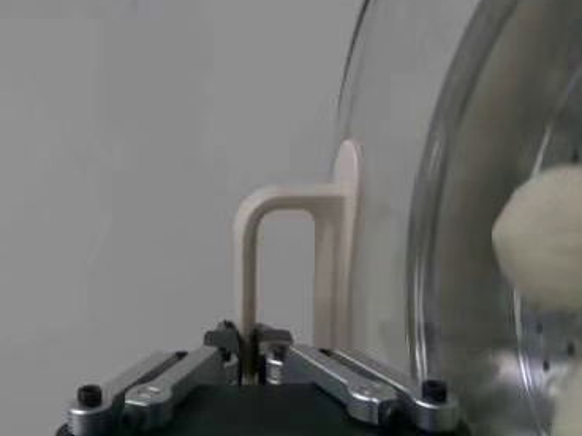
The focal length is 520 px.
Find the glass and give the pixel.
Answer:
(570, 234)

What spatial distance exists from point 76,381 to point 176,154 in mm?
257

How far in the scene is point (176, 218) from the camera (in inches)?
20.10

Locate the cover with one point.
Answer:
(451,141)

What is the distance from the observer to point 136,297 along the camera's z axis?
1.682 feet

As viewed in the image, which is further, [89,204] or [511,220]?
[89,204]

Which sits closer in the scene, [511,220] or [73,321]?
[511,220]

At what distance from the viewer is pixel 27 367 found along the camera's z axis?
1.671 ft

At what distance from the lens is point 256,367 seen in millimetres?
229

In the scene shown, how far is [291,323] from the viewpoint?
1.752 ft

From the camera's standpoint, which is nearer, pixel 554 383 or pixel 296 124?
pixel 554 383

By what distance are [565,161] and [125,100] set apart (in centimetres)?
37.4

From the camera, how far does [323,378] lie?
178mm

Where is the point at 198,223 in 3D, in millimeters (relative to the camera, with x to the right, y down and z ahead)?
(-94, 6, 514)

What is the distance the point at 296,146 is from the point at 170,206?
0.456ft

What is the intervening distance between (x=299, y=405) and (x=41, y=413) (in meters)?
0.461

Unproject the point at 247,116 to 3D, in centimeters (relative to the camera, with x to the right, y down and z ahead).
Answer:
(-4.4, -10.0, 51.1)

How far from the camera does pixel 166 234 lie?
1.676ft

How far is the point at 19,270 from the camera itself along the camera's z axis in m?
0.502
